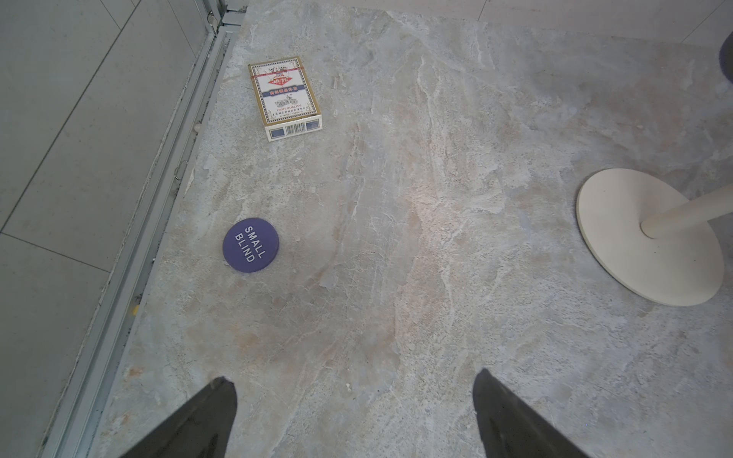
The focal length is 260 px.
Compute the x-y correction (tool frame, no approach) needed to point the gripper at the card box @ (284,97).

7.5 cm left; 9.2 cm up

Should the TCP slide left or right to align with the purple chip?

Left

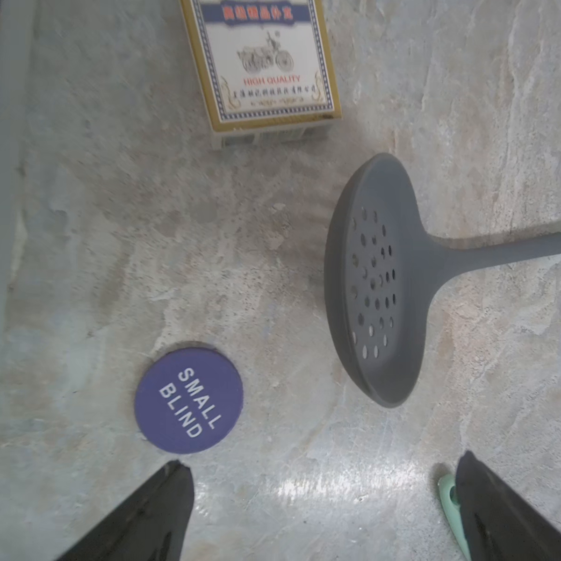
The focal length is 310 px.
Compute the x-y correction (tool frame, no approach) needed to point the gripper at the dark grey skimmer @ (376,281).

2.2 cm right; 2.9 cm up

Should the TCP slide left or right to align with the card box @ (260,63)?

Left

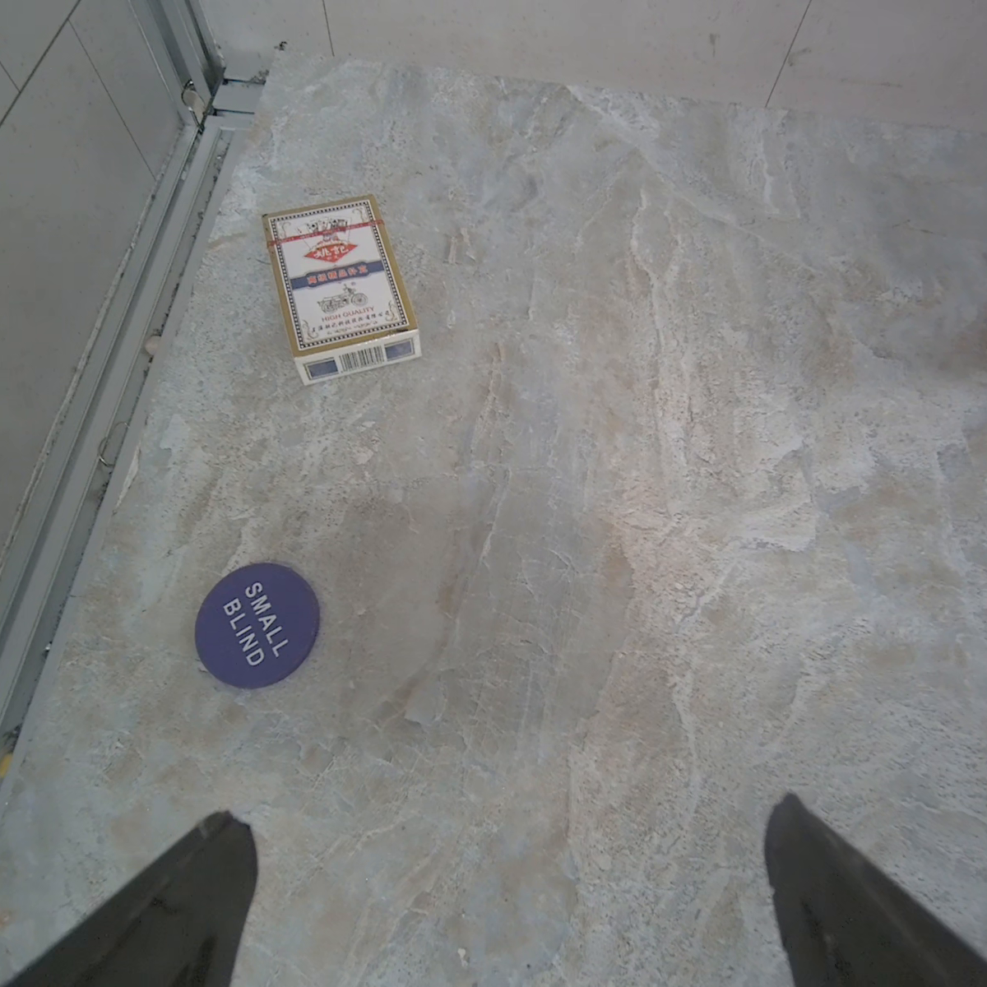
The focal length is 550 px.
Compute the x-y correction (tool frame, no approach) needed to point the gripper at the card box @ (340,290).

8.3 cm left; 5.9 cm up

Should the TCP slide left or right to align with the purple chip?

Left

